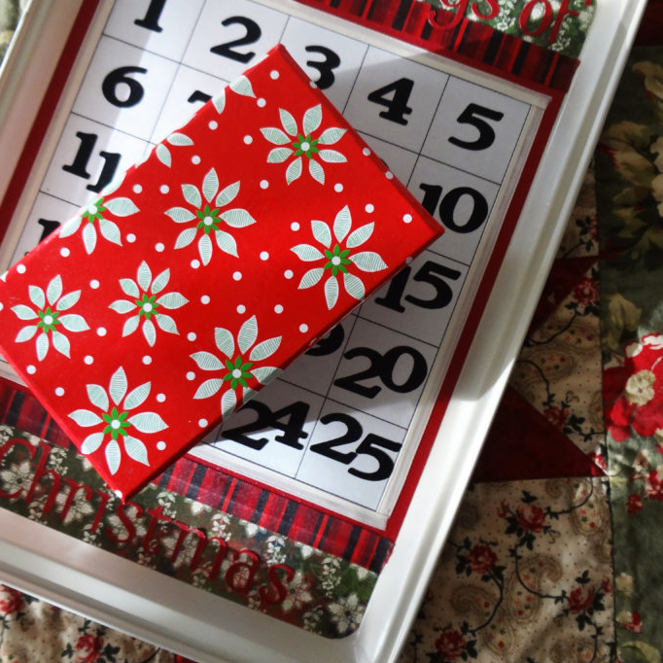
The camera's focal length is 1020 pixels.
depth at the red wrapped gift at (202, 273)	40.7 centimeters.
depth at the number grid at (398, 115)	46.8 centimeters.
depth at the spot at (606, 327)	47.9 centimeters.
